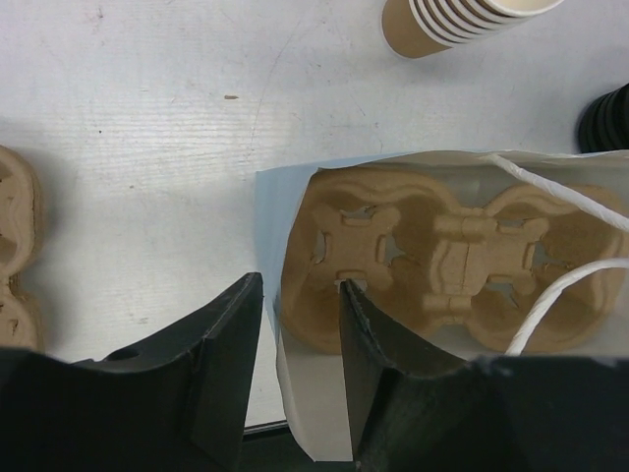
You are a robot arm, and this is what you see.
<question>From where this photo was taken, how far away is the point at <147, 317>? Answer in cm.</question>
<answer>Around 38.1 centimeters</answer>
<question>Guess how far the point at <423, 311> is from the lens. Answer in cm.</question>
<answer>Around 22.7 centimeters</answer>
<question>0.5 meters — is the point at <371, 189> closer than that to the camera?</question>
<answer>Yes</answer>
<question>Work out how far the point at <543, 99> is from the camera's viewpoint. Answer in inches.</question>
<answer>Around 17.0 inches</answer>
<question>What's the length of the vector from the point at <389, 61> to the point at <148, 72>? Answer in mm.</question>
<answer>Around 230 millimeters</answer>
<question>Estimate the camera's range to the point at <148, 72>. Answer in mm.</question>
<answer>Around 342 millimeters</answer>
